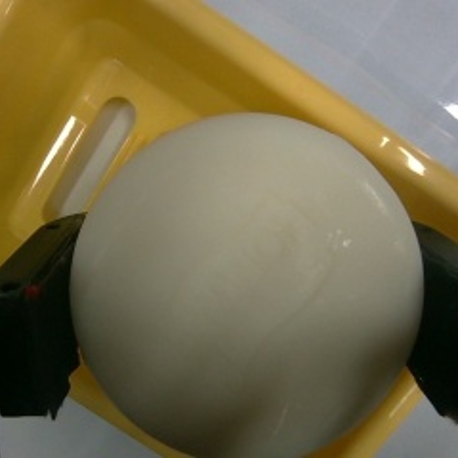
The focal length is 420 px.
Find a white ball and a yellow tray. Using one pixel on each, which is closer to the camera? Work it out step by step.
White ball: pixel (247, 271), depth ≈ 6.8 cm
Yellow tray: pixel (58, 56), depth ≈ 10.9 cm
Depths: 6.8 < 10.9
Answer: white ball
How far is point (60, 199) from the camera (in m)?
0.13
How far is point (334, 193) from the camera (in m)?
0.07
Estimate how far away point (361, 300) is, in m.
0.07
